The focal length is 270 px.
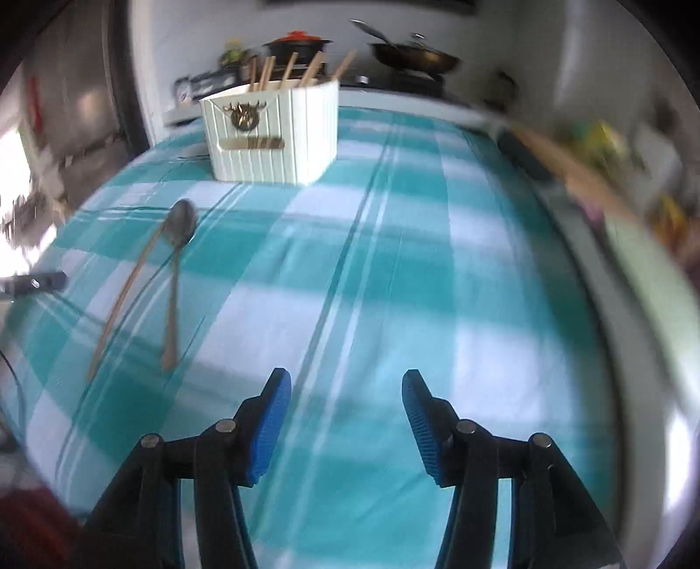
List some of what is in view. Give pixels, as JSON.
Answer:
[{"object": "wok", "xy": [411, 54]}, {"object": "orange-lidded pot", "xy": [297, 39]}]

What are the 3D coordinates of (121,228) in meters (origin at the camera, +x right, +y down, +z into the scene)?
(-0.315, -0.104, 0.269)

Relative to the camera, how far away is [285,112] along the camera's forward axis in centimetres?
23.3

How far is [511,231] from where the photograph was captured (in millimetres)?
279

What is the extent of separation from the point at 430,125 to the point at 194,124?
676 millimetres

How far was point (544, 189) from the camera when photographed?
0.30m

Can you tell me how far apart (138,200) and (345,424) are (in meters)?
0.44

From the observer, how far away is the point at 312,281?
0.712ft

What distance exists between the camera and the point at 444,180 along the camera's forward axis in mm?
343

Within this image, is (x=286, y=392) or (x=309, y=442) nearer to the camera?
(x=286, y=392)

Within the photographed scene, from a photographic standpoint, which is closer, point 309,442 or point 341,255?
point 309,442

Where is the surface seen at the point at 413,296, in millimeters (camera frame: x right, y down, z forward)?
(55, -5, 211)

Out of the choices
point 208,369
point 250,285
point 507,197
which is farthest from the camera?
point 507,197

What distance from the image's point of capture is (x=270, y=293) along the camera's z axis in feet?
0.68

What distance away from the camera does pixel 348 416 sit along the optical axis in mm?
153

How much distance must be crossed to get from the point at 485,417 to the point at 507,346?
64mm

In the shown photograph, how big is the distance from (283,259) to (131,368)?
0.16 meters

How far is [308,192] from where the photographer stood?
0.30m
